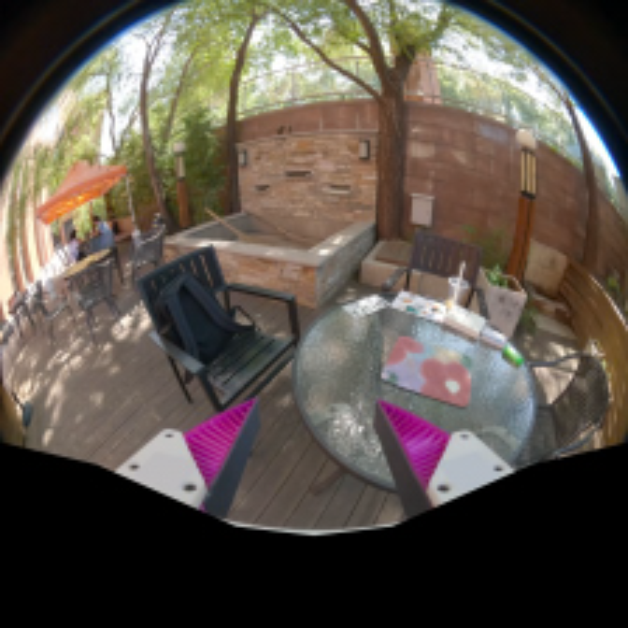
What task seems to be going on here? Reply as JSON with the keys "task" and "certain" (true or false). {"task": "moving or tidying items on the glass patio table with a gripper", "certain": false}
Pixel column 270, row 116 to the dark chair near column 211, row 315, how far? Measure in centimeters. About 402 cm
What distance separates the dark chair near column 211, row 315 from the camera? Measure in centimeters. About 111 cm
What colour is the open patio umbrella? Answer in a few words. Orange
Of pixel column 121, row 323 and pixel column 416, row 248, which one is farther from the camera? Pixel column 121, row 323
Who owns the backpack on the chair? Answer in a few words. Can't tell from the photo
